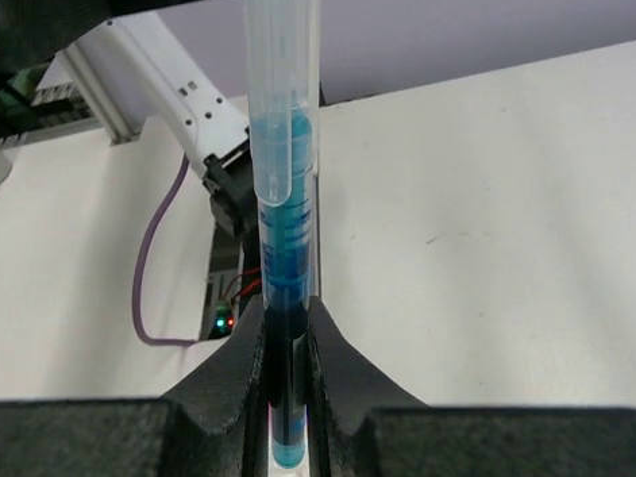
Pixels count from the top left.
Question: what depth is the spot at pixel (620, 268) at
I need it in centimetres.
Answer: It's roughly 48.4 cm from the lens.

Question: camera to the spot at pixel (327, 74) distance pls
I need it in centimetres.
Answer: The spot at pixel (327, 74) sits about 75.2 cm away.

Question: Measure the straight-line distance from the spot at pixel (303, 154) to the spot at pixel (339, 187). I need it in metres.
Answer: Best guess: 0.548 m.

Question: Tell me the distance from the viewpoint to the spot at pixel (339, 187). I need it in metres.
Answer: I'd say 0.632 m.

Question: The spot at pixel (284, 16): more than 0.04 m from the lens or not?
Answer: yes

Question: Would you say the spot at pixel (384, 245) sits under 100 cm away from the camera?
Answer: yes

